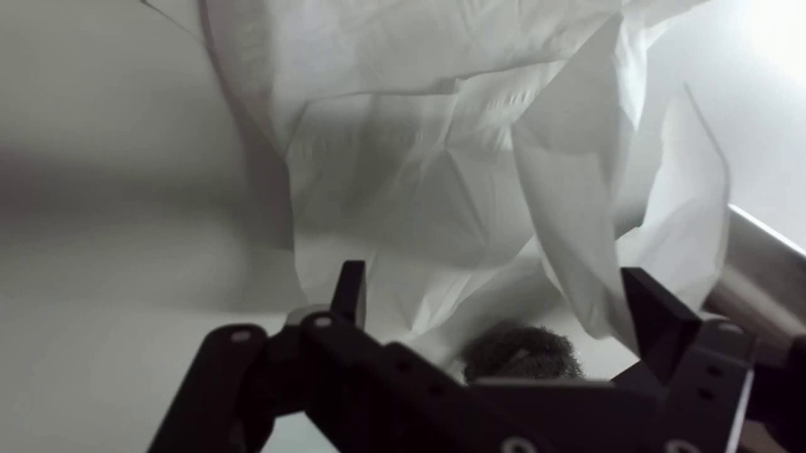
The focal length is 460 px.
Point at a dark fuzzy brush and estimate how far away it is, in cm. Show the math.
Location: (519, 351)
Endpoints: (463, 356), (573, 351)
Size in the image = sqrt((573 - 463)^2 + (356 - 351)^2) = 110 px
Actual size ≈ 9.4 cm
Distance from the camera = focal length * actual size / size in the image = 460 * 9.4 / 110 = 39.3 cm
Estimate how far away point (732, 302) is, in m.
0.337
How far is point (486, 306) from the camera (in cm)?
37.5
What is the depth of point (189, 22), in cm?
19.1
